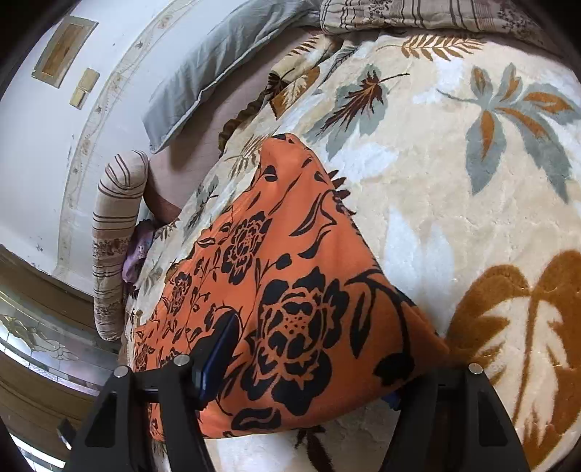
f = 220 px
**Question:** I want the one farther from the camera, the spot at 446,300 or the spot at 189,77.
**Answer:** spot at 189,77

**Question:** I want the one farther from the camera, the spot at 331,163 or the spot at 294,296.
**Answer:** spot at 331,163

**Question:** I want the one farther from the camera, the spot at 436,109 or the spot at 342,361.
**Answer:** spot at 436,109

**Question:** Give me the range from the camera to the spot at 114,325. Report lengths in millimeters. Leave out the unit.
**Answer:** 663

